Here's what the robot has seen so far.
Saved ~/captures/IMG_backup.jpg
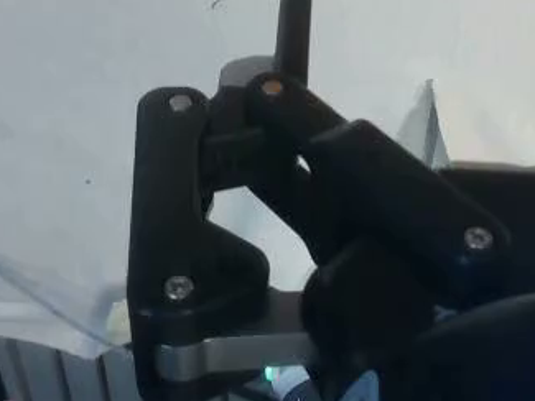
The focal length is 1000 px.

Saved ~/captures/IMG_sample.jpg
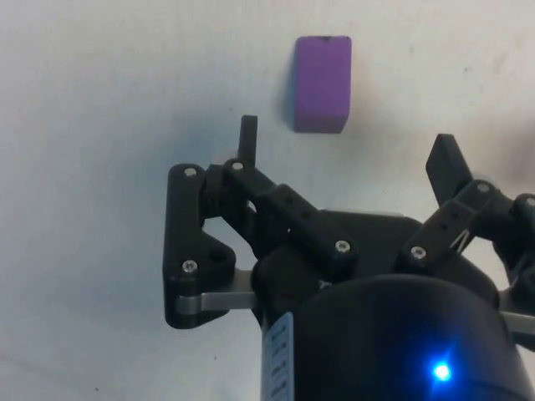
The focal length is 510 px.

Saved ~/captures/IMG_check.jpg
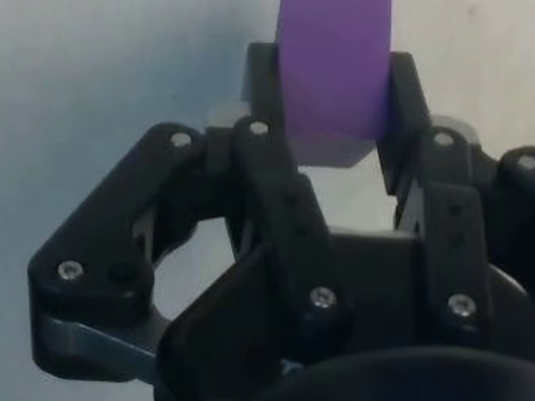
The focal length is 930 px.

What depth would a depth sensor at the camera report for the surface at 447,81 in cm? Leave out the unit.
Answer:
33.6
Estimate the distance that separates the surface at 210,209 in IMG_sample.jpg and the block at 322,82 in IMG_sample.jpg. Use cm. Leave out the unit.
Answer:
11.9
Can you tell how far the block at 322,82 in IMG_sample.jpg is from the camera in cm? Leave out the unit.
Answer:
26.6
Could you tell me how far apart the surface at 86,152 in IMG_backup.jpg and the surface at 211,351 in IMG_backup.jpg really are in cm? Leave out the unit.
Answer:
61.8
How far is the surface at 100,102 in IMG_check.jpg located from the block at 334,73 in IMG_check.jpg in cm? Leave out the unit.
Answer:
14.4
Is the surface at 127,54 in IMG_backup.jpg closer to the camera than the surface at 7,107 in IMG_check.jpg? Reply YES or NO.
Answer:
NO
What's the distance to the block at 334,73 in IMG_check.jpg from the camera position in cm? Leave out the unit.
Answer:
21.2
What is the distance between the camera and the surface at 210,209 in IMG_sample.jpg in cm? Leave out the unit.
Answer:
18.1
